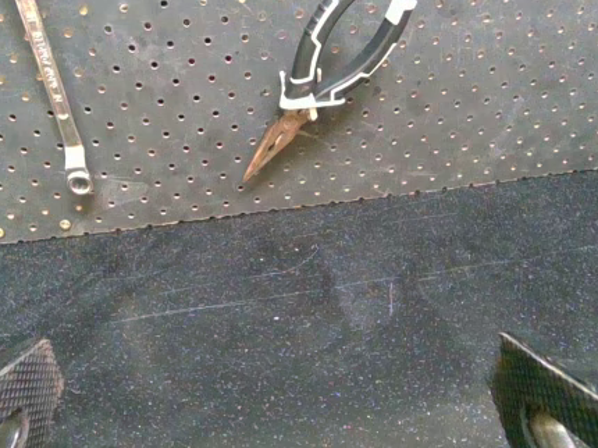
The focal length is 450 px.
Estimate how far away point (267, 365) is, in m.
0.263
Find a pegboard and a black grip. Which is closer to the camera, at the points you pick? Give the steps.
Pegboard: pixel (545, 78), depth ≈ 36.1 cm
Black grip: pixel (342, 81), depth ≈ 29.7 cm
Depths: 29.7 < 36.1
Closer: black grip
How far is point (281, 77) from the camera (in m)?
0.327
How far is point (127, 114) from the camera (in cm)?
32.6
